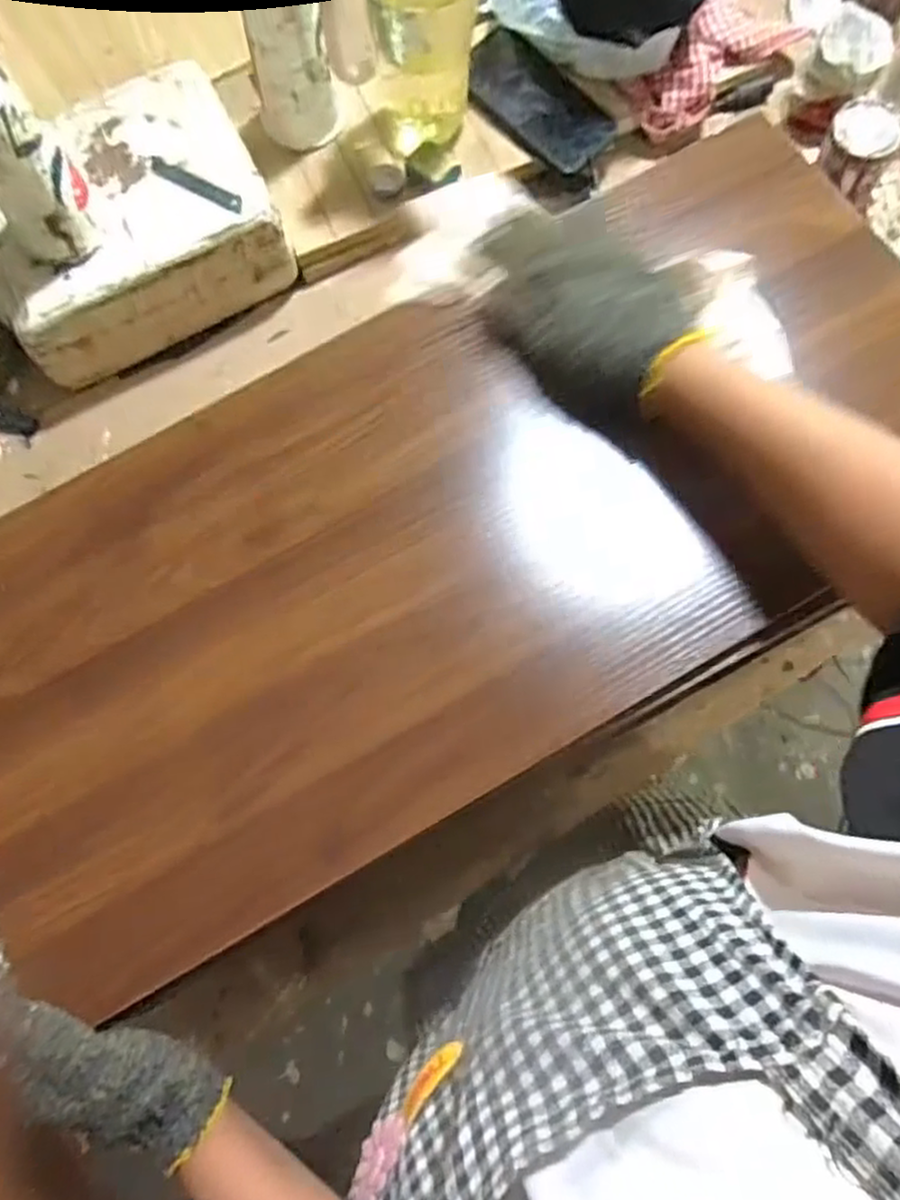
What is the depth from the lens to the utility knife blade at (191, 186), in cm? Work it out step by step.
Opposite edges: (149, 160), (242, 208)
Physical size parallel to the image plane ≈ 9.2 cm
Apparent size = √((242 − 149)² + (208 − 160)²) = 105 px
Focal length ≈ 720 px
Distance = focal length × physical size / apparent size = 720 × 9.2 / 105 = 63.1 cm
